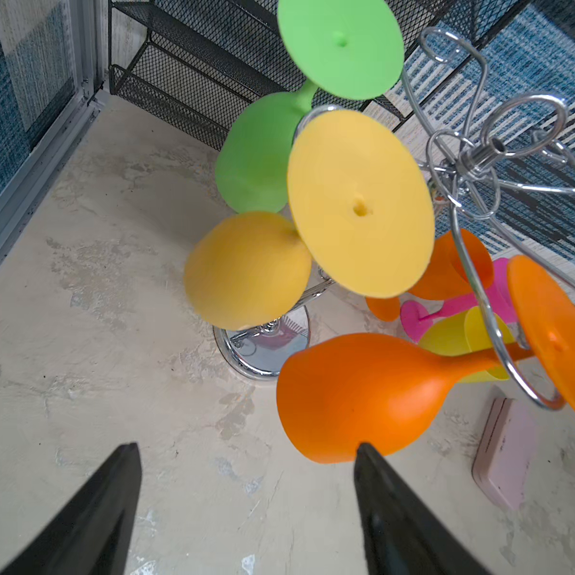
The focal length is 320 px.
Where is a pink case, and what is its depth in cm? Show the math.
Position in the image: (510, 432)
Opposite edges: (493, 502), (517, 402)
Size in pixels = √((517 - 493)² + (502 - 402)²) = 103 px
Real size ≈ 16.3 cm
Depth = focal length · real size / size in pixels = 320 · 16.3 / 103 = 50.6 cm
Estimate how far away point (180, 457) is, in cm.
37.3
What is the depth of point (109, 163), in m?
0.474
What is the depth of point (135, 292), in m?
0.421
